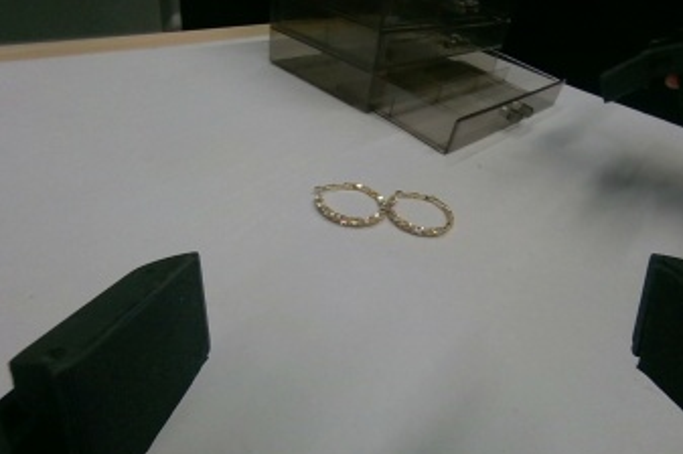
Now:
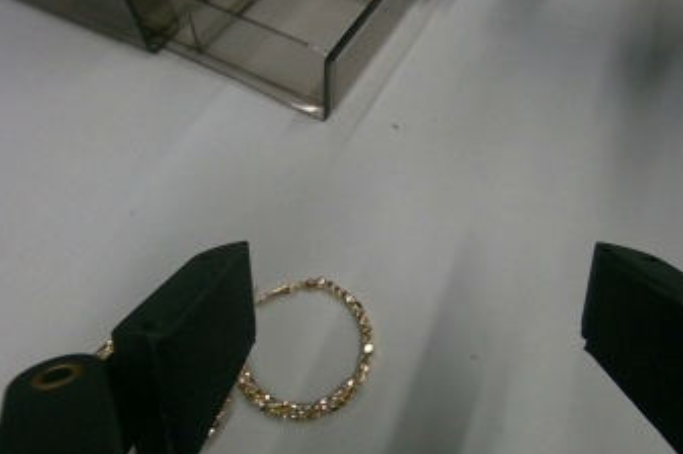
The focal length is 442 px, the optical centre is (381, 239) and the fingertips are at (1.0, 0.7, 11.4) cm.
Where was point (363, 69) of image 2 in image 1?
[468, 144]
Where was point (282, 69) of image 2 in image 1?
[431, 132]
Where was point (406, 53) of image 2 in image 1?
[491, 145]
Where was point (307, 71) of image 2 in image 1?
[444, 133]
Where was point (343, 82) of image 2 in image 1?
[458, 142]
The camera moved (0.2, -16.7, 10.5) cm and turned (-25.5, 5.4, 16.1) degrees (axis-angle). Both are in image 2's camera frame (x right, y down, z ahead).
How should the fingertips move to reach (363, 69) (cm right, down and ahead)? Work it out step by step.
In image 1: (468, 144)
Lens distortion: small
Corrected for the turn = (468, 144) rotated by (25.5, -5.4, -16.1) degrees = (372, -117)
Shift in y = -117 − 69 = -186 px
Pixels from centre = -117 − 239 = -356 px
Depth = (focal length × move down − pixels from centre × move ahead) / shift = (442 × (-16.7) − (-356) × 10.5) / (-186) = (-7381.4 − (-3738)) / (-186) = -3643.4 / (-186) = 19.6 cm
Right of the camera = (x − centre x) × depth / focal length = (363 − 381) × 19.6 / 442 = -0.8 cm
Down from the camera = (y − centre y) × depth / focal length = (69 − 239) × 19.6 / 442 = -7.5 cm
From the fingertips = (right, down, depth) − fingertips = (-0.8, -7.5, 19.6) − (1.0, 0.7, 11.4) = (-1.8, -8.2, 8.2) cm
If I closed now, would that point be between the fingertips? no
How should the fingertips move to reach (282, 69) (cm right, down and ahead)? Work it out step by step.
In image 1: (431, 132)
Lens distortion: small
Corrected for the turn = (431, 132) rotated by (25.5, -5.4, -16.1) degrees = (324, -124)
Shift in y = -124 − 69 = -193 px
Pixels from centre = -124 − 239 = -363 px
Depth = (focal length × move down − pixels from centre × move ahead) / shift = (442 × (-16.7) − (-363) × 10.5) / (-193) = (-7381.4 − (-3811.5)) / (-193) = -3569.9 / (-193) = 18.5 cm
Right of the camera = (x − centre x) × depth / focal length = (282 − 381) × 18.5 / 442 = -4.1 cm
Down from the camera = (y − centre y) × depth / focal length = (69 − 239) × 18.5 / 442 = -7.1 cm
From the fingertips = (right, down, depth) − fingertips = (-4.1, -7.1, 18.5) − (1.0, 0.7, 11.4) = (-5.1, -7.8, 7.1) cm
If I closed now, would that point be between the fingertips? no
